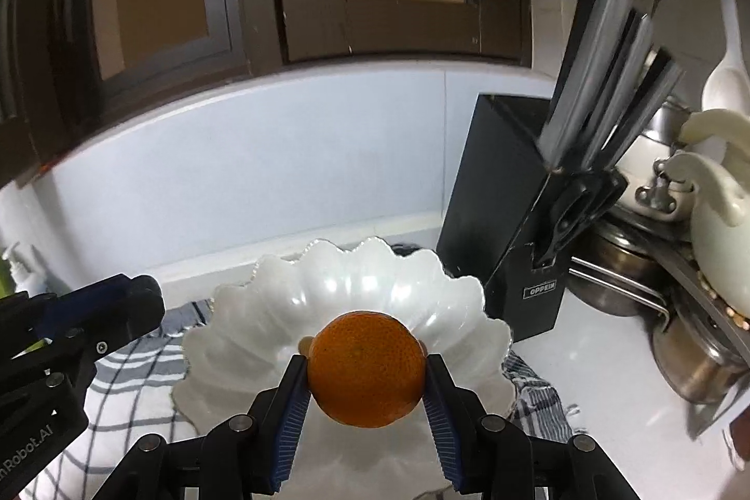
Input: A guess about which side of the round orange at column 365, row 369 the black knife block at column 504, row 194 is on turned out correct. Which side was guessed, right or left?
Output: Right
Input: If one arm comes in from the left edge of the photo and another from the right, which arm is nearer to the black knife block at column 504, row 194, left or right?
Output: Right
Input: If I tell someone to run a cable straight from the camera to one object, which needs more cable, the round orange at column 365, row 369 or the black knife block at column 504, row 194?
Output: The black knife block
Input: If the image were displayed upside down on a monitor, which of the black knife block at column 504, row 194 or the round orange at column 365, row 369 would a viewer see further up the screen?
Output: The round orange
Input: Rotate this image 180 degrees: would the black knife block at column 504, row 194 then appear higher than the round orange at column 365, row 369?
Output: No
